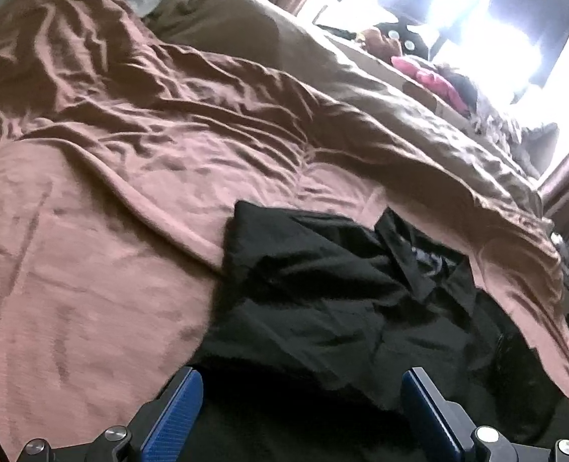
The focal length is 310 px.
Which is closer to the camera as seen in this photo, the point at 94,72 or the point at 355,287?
the point at 355,287

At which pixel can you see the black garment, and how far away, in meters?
(337, 290), 0.272 meters

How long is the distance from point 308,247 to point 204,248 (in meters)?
0.095

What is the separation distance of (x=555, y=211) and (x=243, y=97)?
1.574m

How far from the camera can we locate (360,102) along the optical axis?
30.28 inches

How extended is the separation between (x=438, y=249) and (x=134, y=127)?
0.484 metres

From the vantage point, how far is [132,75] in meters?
0.441

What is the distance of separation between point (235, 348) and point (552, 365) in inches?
24.40

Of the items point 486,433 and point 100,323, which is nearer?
point 486,433

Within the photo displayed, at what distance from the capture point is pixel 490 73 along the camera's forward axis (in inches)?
60.46

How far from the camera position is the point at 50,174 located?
0.866 feet

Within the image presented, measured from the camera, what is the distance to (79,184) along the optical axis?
0.271 metres

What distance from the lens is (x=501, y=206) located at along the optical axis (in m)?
0.720

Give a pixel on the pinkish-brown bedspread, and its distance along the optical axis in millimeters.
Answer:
[46, 240], 207 millimeters

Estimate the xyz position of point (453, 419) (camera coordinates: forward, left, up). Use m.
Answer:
(0.066, -0.049, -0.052)

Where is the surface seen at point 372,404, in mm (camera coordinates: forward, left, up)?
(186, -62, -121)

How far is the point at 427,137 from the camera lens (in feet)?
2.505

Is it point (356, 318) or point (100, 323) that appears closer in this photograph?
point (100, 323)

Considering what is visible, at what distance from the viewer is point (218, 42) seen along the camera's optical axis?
26.08 inches
